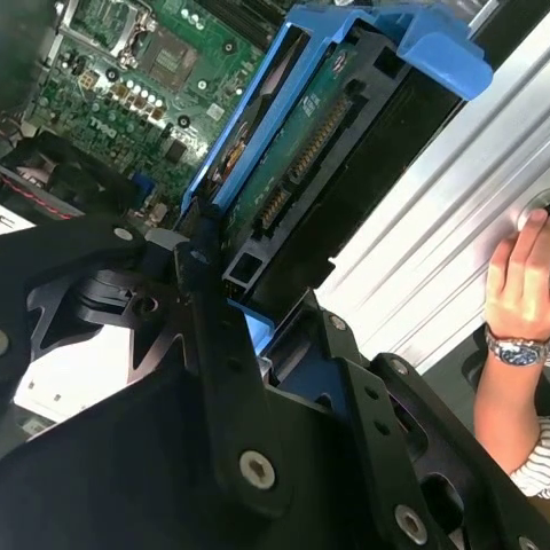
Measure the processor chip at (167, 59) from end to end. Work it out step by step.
Real size: about 4.1 cm
Edge pixels: (148, 46), (189, 73)
Size in pixels = sqrt((189 - 148)^2 + (73 - 46)^2) = 49 px
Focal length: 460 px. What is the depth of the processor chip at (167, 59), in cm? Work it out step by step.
Distance from the camera = focal length * real size / size in pixels = 460 * 4.1 / 49 = 38.5 cm
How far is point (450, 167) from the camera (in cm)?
44.5
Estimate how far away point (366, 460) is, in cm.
7.5
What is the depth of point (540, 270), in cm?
42.0
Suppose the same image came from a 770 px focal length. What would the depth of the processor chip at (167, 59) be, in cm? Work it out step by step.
Distance from the camera = focal length * real size / size in pixels = 770 * 4.1 / 49 = 64.4 cm
